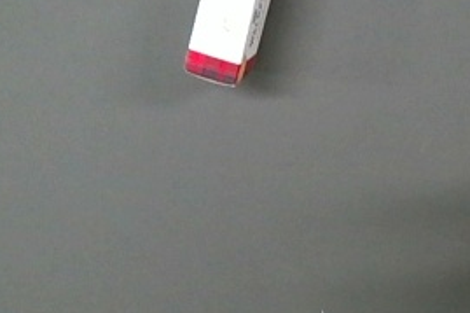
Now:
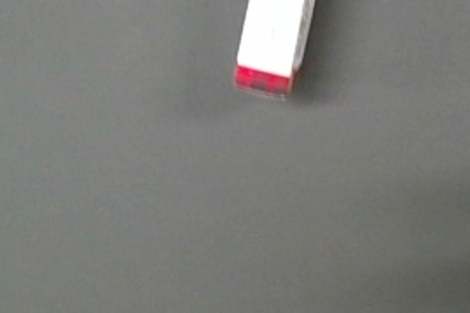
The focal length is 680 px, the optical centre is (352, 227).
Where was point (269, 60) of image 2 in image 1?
[221, 48]
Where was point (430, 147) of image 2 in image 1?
[380, 145]
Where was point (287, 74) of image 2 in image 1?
[238, 62]
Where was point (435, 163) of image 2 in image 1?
[384, 161]
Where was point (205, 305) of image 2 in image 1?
[150, 290]
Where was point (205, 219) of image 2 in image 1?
[153, 204]
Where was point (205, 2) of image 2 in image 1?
out of view
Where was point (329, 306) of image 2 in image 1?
[274, 298]
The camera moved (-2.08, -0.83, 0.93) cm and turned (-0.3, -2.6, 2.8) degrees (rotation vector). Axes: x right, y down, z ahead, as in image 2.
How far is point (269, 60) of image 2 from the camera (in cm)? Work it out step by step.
In image 1: (221, 48)
Lens distortion: small
Without the rotation = (221, 48) rotated by (0.3, 2.6, -2.8) degrees = (244, 51)
Disparity in x = 244 - 269 = -25 px
Pixels from centre = 244 - 352 = -108 px
Depth = (focal length · move right - pixels from centre · move ahead) / disparity = (680 · (-2.08) - (-108) · 0.93) / (-25) = (-1414.4 - (-100.44)) / (-25) = -1313.96 / (-25) = 52.6 cm
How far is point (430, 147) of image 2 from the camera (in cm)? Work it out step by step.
In image 1: (380, 145)
Lens distortion: small
Without the rotation = (380, 145) rotated by (0.3, 2.6, -2.8) degrees = (407, 139)
Disparity in x = 407 - 430 = -23 px
Pixels from centre = 407 - 352 = 55 px
Depth = (focal length · move right - pixels from centre · move ahead) / disparity = (680 · (-2.08) - 55 · 0.93) / (-23) = (-1414.4 - 51.15) / (-23) = -1465.55 / (-23) = 63.7 cm
